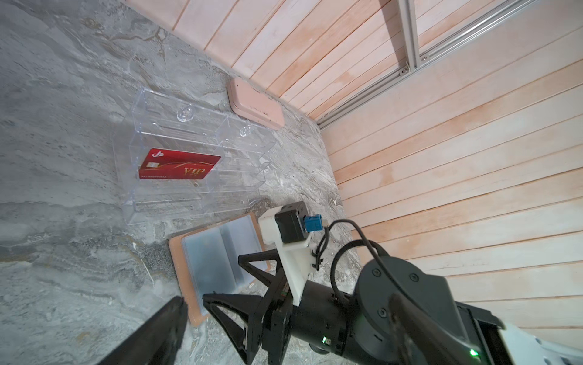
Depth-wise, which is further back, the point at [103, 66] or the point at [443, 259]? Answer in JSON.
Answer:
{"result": "point at [443, 259]"}
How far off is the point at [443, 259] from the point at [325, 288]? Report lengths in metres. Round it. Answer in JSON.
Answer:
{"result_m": 0.66}
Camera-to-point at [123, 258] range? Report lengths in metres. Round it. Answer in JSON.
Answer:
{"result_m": 0.22}
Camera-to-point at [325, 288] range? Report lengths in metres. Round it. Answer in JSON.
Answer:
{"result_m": 0.21}
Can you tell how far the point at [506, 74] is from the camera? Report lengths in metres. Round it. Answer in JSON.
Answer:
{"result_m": 0.59}
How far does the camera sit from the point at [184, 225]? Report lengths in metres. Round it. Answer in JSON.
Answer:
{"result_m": 0.28}
